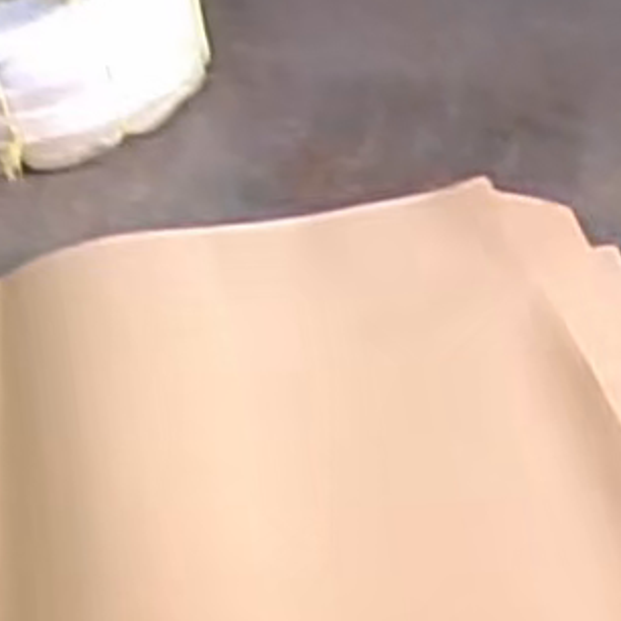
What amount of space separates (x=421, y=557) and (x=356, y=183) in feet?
1.382

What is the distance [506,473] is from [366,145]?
0.440m

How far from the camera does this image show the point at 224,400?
83.5 cm

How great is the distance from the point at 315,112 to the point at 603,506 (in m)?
0.535

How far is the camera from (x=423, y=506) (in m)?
0.786

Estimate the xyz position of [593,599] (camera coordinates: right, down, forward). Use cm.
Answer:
(15.5, 15.8, 73.1)

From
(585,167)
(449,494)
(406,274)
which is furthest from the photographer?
(585,167)

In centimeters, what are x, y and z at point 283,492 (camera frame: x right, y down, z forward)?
(-1.7, 11.0, 80.6)

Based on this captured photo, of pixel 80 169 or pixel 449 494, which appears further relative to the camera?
pixel 80 169

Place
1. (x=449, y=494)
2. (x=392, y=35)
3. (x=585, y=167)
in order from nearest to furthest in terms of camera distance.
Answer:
(x=449, y=494)
(x=585, y=167)
(x=392, y=35)

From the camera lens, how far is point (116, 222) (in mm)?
1050

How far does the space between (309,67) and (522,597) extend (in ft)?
2.011

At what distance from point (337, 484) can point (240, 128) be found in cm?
44.4

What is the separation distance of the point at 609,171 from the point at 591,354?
253mm

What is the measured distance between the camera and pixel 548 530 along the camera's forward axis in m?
0.755

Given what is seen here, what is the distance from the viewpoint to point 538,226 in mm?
996

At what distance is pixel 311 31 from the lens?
1.274 meters

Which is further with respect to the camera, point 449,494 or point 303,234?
point 303,234

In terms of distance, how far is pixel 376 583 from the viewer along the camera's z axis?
2.548ft

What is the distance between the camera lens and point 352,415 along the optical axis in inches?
32.12

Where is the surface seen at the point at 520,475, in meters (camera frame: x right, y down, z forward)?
(0.122, 0.096, 0.778)

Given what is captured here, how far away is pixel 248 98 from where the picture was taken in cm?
118.6
